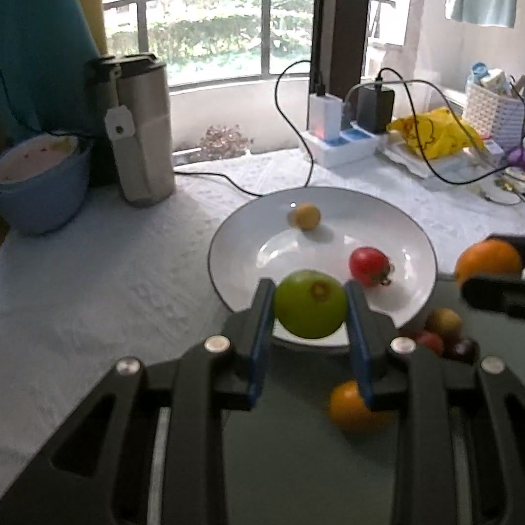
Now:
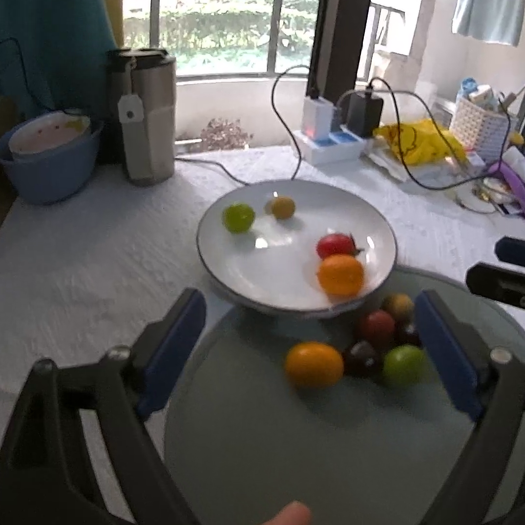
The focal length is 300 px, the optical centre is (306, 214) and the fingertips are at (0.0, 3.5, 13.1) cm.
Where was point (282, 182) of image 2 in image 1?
[296, 190]
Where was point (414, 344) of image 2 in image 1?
[467, 363]
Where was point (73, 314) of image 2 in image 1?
[77, 363]
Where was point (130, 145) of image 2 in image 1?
[123, 163]
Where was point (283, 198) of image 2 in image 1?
[306, 206]
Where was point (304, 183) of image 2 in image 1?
[321, 190]
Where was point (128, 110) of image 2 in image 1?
[116, 125]
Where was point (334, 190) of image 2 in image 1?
[353, 194]
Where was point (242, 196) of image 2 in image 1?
[257, 210]
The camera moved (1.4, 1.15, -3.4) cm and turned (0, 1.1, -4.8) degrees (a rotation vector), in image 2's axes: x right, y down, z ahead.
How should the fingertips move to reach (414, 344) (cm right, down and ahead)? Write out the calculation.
Same point in image 1: (467, 363)
Lens distortion: too large to triangulate
Depth by eye ≈ 19.2 cm
Right of the camera ≈ 7.8 cm
Down from the camera ≈ 9.4 cm
Offset = (right, down, depth) - fingertips = (7.8, 9.4, 19.2) - (0.0, 3.5, 13.1) = (7.8, 5.9, 6.1) cm
Between the fingers? no
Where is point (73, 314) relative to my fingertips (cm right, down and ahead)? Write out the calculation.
Same point in image 1: (77, 363)
Lens distortion: too large to triangulate
Depth by eye ≈ 18.1 cm
Right of the camera ≈ -19.3 cm
Down from the camera ≈ 8.3 cm
Offset = (right, down, depth) - fingertips = (-19.3, 8.3, 18.1) - (0.0, 3.5, 13.1) = (-19.3, 4.8, 5.0) cm
Between the fingers? no
